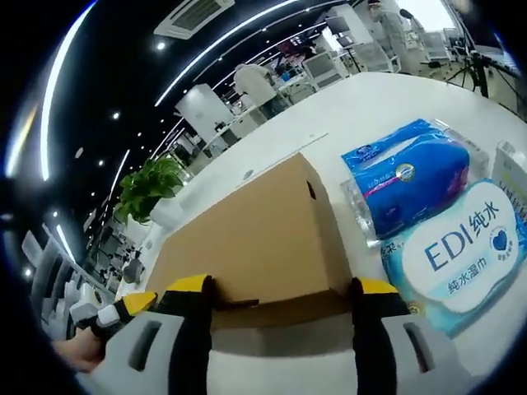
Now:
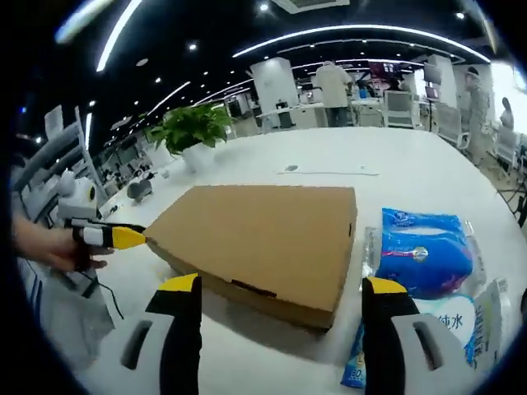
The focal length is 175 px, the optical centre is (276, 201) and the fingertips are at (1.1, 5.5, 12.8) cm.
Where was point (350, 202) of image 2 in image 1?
[302, 165]
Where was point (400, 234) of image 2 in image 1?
[373, 166]
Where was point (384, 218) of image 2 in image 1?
[349, 163]
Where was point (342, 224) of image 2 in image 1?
[302, 188]
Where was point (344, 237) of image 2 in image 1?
[308, 199]
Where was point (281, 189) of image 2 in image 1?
[240, 192]
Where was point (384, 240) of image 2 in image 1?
[360, 182]
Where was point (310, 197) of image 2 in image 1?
[267, 185]
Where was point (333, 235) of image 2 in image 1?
[298, 205]
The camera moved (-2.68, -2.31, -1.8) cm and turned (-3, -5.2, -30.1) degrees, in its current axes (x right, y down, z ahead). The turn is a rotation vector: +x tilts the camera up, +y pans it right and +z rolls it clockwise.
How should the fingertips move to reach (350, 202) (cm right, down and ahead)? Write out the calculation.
Match in image 1: (302, 165)
Lens distortion: small
With the camera's turn undone = (302, 165) rotated by (3, 5.2, 30.1) degrees = (336, 178)
Parallax in y = 178 - 202 = -24 px
Pixels from centre = 178 - 201 = -23 px
Depth = (focal length × move down - pixels from centre × move ahead) / parallax = (175 × (-2.31) - (-23) × (-1.8)) / (-24) = (-404.25 - 41.4) / (-24) = -445.65 / (-24) = 18.6 cm
Right of the camera ≈ 8.3 cm
Down from the camera ≈ 0.2 cm
From the fingertips = (right, down, depth) - fingertips = (8.3, 0.2, 18.6) - (1.1, 5.5, 12.8) = (7.2, -5.3, 5.8) cm
Between the fingers? no
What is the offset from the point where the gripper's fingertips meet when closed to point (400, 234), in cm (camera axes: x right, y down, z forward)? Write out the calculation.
Match in image 1: (373, 166)
Lens distortion: too large to triangulate
Depth ≈ 15.9 cm
Right of the camera ≈ 14.1 cm
Down from the camera ≈ 3.8 cm
From the fingertips = (right, down, depth) - fingertips = (14.1, 3.8, 15.9) - (1.1, 5.5, 12.8) = (13.0, -1.7, 3.1) cm
Between the fingers? no
